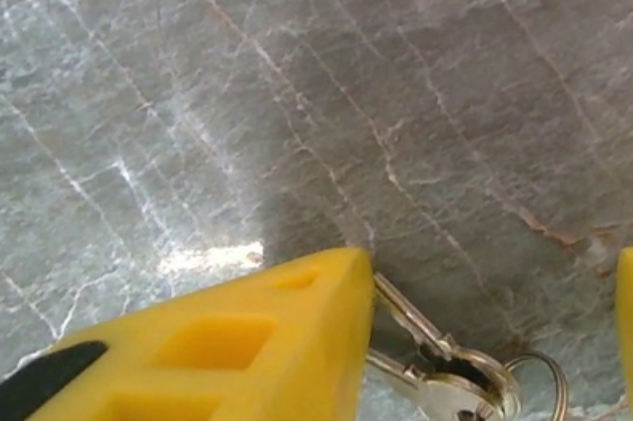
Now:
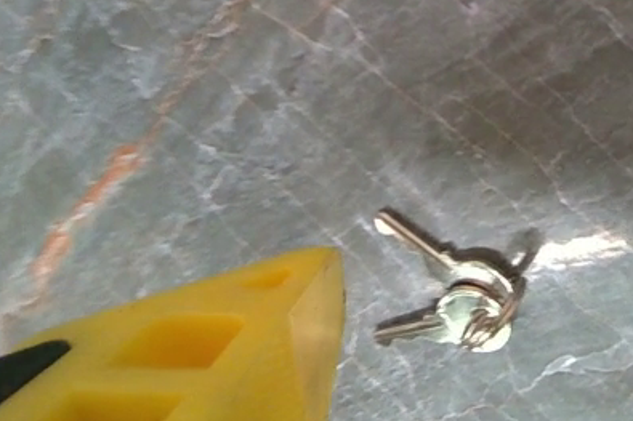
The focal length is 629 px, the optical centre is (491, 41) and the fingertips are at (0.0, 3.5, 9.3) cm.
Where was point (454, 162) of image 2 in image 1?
[267, 109]
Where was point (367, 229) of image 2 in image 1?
[125, 177]
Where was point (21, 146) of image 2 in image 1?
out of view
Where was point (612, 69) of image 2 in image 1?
[486, 35]
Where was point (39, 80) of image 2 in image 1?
out of view
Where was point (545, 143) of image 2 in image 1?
[387, 106]
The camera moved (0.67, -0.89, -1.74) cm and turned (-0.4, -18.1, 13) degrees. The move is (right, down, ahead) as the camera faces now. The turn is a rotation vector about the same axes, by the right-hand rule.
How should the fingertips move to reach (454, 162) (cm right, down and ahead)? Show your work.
Same point in image 1: (267, 109)
Lens distortion: small
With the camera's turn undone = (267, 109) rotated by (0.4, 18.1, -13) degrees = (492, 125)
Parallax in x = 492 - 454 = 38 px
Pixels from centre = 492 - 491 = 1 px
Depth = (focal length * move right - pixels from centre * move ahead) / parallax = (629 * 0.67 - 1 * (-1.74)) / 38 = (421.43 - (-1.74)) / 38 = 423.17 / 38 = 11.1 cm
Right of the camera = (x - centre x) * depth / focal length = (454 - 491) * 11.1 / 629 = -0.7 cm
Down from the camera = (y - centre y) * depth / focal length = (162 - 41) * 11.1 / 629 = 2.1 cm
From the fingertips = (right, down, depth) - fingertips = (-0.7, 2.1, 11.1) - (0.0, 3.5, 9.3) = (-0.7, -1.4, 1.8) cm
Would the fingertips close on that exact spot? no
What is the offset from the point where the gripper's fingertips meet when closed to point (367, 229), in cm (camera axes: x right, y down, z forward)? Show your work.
Same point in image 1: (125, 177)
Lens distortion: small
With the camera's turn undone = (125, 177) rotated by (0.4, 18.1, -13) degrees = (389, 207)
Parallax in x = 389 - 367 = 22 px
Pixels from centre = 389 - 491 = -102 px
Depth = (focal length * move right - pixels from centre * move ahead) / parallax = (629 * 0.67 - (-102) * (-1.74)) / 22 = (421.43 - 177.48) / 22 = 243.95 / 22 = 11.1 cm
Right of the camera = (x - centre x) * depth / focal length = (367 - 491) * 11.1 / 629 = -2.2 cm
Down from the camera = (y - centre y) * depth / focal length = (229 - 41) * 11.1 / 629 = 3.3 cm
From the fingertips = (right, down, depth) - fingertips = (-2.2, 3.3, 11.1) - (0.0, 3.5, 9.3) = (-2.2, -0.2, 1.8) cm
Would the fingertips close on that exact spot? no
